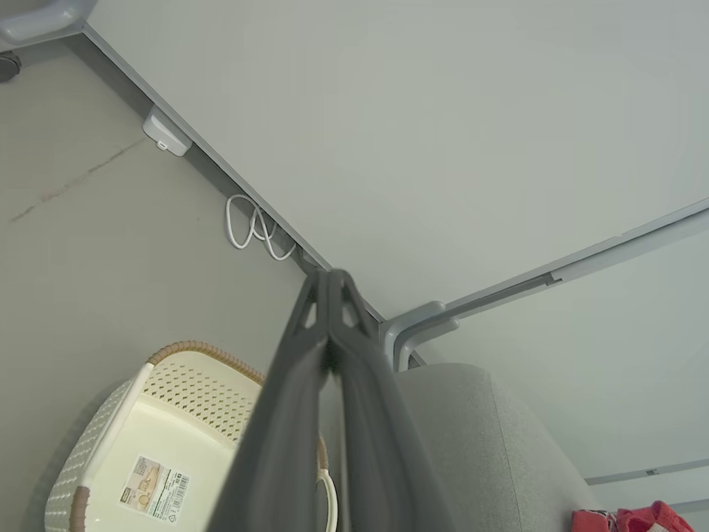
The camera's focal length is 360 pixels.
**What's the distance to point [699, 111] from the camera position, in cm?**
~58.7 cm

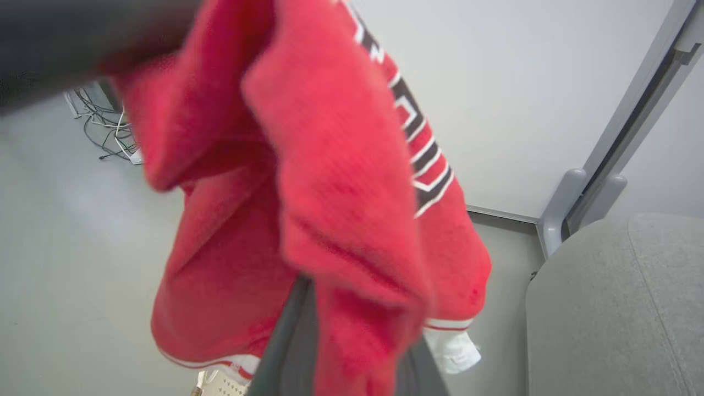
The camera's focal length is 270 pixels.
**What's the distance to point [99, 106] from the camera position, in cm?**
~149.0 cm

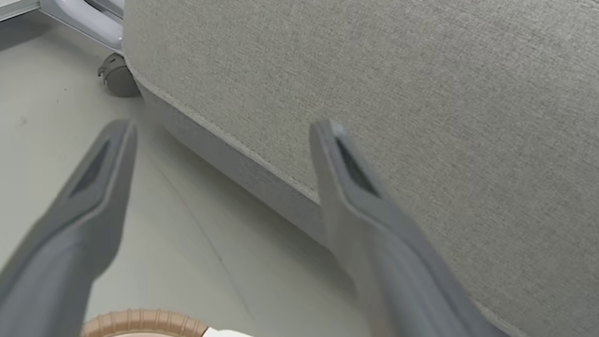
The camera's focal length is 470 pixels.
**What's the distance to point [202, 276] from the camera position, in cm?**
~45.9 cm

